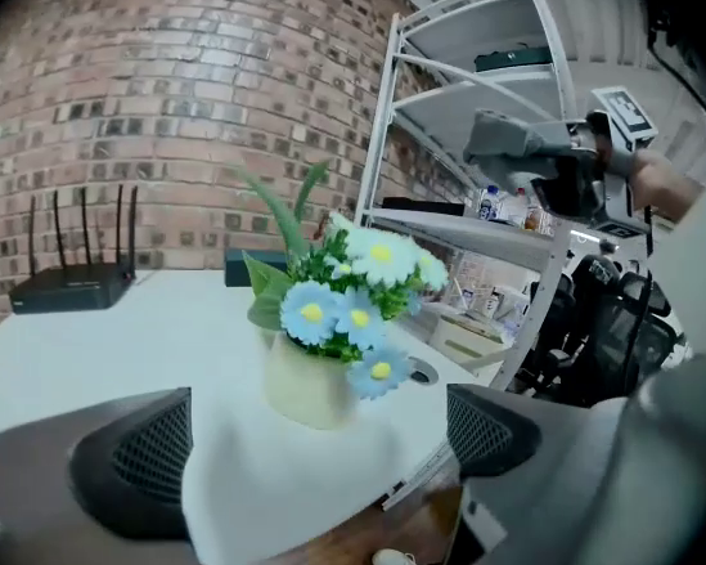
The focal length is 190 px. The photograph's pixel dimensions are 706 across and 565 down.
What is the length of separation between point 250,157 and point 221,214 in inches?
7.03

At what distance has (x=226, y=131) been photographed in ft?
1.265

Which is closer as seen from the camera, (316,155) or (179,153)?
(179,153)

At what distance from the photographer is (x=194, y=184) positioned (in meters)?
0.383

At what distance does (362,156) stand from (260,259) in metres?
0.534

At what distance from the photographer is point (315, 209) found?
623 mm

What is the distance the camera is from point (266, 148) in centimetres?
46.7

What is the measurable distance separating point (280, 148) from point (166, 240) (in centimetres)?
41.3

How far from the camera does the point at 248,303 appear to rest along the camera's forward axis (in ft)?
1.146

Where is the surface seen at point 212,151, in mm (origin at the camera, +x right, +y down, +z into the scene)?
(-354, -356, 383)

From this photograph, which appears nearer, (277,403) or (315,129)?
(277,403)

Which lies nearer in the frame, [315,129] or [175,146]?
[175,146]

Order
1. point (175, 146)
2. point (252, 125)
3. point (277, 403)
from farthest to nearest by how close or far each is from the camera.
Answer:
point (252, 125) > point (175, 146) > point (277, 403)

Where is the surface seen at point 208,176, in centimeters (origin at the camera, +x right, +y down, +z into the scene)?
(-36.8, -28.8, 39.9)

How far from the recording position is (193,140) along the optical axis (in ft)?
1.122

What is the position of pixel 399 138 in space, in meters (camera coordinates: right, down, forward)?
(0.207, -0.609, 0.728)

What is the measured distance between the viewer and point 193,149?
0.351 m

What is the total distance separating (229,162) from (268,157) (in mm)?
111

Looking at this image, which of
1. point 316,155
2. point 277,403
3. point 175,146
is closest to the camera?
point 277,403

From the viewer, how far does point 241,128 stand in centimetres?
40.4

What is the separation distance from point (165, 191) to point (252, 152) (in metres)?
0.256

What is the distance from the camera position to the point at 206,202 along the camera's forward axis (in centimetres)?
41.6

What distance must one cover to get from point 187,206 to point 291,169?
0.317 m
